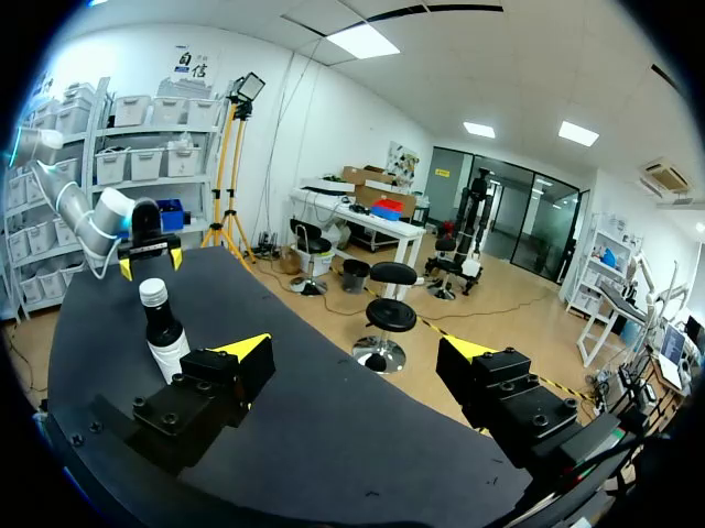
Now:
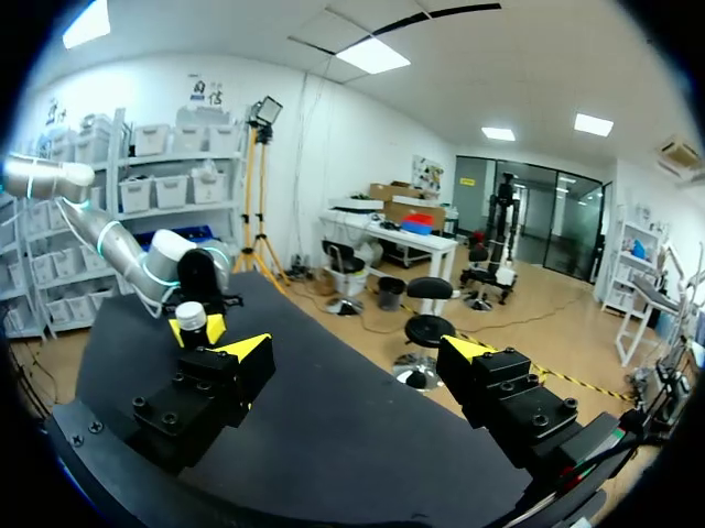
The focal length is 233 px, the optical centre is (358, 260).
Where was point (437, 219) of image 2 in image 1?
[408, 206]
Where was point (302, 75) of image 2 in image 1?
[289, 54]
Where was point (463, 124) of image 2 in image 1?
[445, 117]
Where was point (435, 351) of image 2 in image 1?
[398, 337]
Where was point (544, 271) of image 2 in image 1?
[511, 266]
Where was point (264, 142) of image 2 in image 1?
[243, 118]
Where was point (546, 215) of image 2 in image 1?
[519, 213]
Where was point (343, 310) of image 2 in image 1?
[306, 290]
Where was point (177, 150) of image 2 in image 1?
[156, 121]
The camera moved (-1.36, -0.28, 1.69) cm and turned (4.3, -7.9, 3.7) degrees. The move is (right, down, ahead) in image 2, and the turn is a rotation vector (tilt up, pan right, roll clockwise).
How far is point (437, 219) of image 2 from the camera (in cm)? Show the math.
Match in image 1: (408, 206)
Lens distortion: small
Corrected for the turn = (408, 206) rotated by (-4.3, 7.9, -3.7) degrees = (439, 218)
Parallax in x = 439 - 437 = 2 px, too small to triangulate
Depth by eye ≈ 326.7 cm
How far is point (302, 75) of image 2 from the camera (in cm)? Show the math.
Match in image 1: (289, 54)
Lens distortion: too large to triangulate
Depth by eye ≈ 208.2 cm
